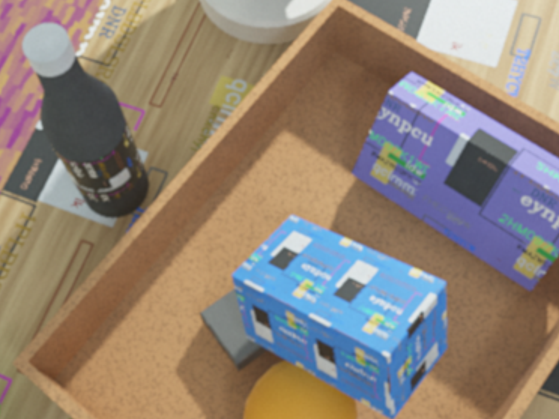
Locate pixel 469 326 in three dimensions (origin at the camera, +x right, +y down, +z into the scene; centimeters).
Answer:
(14.9, 9.2, 68.1)

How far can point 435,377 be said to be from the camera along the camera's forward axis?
2.187 feet

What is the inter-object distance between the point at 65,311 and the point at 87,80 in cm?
17.4

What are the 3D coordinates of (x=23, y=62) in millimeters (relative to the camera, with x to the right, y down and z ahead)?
(-526, -302, 1678)

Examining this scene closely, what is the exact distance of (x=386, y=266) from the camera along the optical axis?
569mm

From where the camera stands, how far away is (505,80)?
767 millimetres

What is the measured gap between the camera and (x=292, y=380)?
1.931 feet

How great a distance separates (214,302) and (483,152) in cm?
24.3

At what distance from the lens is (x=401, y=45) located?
2.303 ft

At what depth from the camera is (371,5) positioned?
31.55 inches

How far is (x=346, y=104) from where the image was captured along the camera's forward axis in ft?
2.488

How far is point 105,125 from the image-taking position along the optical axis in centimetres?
59.4

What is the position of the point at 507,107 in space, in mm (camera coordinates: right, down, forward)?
(179, -81, 679)

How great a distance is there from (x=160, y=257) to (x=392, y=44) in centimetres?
26.6

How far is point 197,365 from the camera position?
0.672 m
